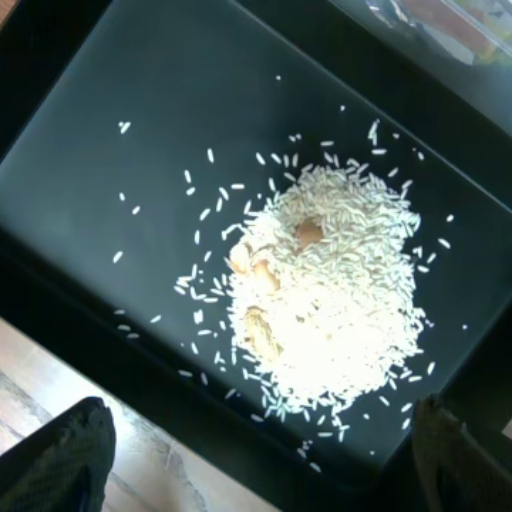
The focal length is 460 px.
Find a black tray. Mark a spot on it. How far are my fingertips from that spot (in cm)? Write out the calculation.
Where the fingertips would meet: pixel (255, 420), depth ≈ 9.5 cm
Black tray: pixel (175, 70), depth ≈ 22.3 cm
Ahead = object depth - fingertip depth = 22.3 - 9.5 = 12.8 cm
Right of the fingertips ≈ -4.0 cm
Down from the fingertips ≈ -12.4 cm
Total distance = √(ahead² + right² + down²) = √(12.8² + (-4.0)² + (-12.4)²) = 18.3 cm
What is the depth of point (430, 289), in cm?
23.1
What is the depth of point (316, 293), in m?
0.225
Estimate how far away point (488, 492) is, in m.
0.065
